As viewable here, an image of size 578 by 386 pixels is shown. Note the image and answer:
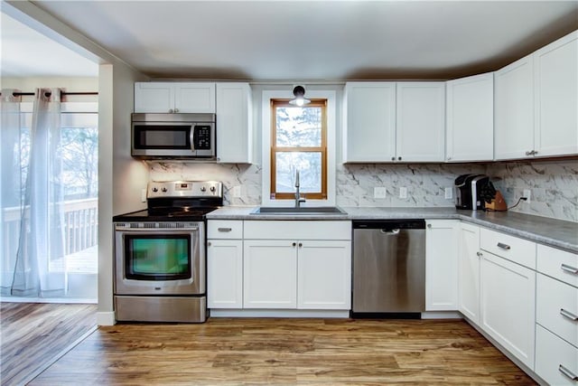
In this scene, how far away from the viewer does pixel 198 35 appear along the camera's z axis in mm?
2174

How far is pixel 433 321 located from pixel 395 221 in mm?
941

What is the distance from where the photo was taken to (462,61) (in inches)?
105

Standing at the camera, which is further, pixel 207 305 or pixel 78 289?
pixel 78 289

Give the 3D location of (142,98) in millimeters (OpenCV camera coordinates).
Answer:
(-1413, -904, 2852)

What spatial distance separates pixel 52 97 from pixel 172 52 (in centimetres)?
149

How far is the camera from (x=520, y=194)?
271cm

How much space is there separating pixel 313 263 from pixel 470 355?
1281 millimetres

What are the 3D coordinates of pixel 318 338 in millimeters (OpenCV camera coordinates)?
(228, 1131, 2305)

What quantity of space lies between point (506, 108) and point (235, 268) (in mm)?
2657

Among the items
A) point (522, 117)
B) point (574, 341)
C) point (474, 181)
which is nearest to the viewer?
point (574, 341)

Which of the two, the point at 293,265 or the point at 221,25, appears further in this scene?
the point at 293,265

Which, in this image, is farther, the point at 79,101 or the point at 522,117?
the point at 79,101

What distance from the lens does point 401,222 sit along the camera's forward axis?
8.29 ft

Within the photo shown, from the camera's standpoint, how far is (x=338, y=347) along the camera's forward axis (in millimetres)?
2182

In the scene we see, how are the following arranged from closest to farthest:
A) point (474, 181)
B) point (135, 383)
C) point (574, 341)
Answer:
point (574, 341)
point (135, 383)
point (474, 181)

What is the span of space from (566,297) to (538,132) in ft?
3.93

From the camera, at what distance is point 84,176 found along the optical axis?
3.11m

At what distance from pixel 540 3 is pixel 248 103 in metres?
2.22

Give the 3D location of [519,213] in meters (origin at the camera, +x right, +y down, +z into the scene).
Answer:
(2.04, 0.18, 2.62)

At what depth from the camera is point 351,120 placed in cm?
288

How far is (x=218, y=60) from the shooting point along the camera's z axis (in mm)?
2621

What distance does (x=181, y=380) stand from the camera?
1835 mm
